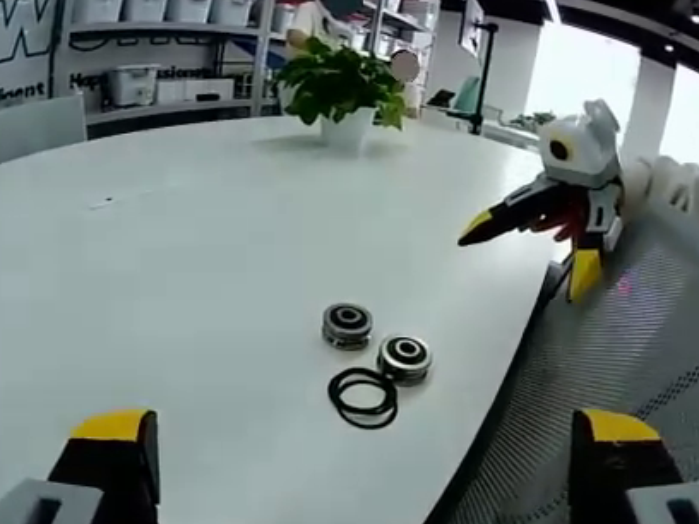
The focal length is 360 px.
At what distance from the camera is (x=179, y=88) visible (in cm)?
219.3

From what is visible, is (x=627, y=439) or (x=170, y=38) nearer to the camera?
(x=627, y=439)

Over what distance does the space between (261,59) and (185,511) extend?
9.192 ft

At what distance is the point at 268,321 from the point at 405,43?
472.2 centimetres

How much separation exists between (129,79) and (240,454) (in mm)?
2427

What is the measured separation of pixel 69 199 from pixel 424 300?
59.9 centimetres

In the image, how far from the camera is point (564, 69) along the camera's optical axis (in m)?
4.21

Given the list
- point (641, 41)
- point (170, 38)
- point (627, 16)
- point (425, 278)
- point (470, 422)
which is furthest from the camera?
point (641, 41)

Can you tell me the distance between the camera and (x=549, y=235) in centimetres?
59.2

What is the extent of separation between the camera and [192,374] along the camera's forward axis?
0.25 metres

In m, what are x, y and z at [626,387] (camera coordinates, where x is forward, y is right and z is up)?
(0.175, 0.178, -0.085)

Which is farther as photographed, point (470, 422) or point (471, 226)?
point (471, 226)

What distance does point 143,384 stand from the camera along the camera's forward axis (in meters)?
0.23

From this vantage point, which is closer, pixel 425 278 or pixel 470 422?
pixel 470 422

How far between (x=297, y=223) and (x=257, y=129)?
762 mm

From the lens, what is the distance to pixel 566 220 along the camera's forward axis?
34.1 centimetres

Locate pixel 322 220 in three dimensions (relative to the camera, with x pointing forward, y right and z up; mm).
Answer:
(523, -39, 60)

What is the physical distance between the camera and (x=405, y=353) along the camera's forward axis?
0.27 meters

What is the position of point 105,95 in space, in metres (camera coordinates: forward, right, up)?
(1.875, -1.696, 1.109)

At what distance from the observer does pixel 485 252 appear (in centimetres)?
49.4

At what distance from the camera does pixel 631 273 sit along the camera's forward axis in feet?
0.85

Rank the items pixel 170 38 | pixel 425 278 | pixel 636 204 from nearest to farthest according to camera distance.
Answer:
pixel 636 204
pixel 425 278
pixel 170 38

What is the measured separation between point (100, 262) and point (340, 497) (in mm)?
354
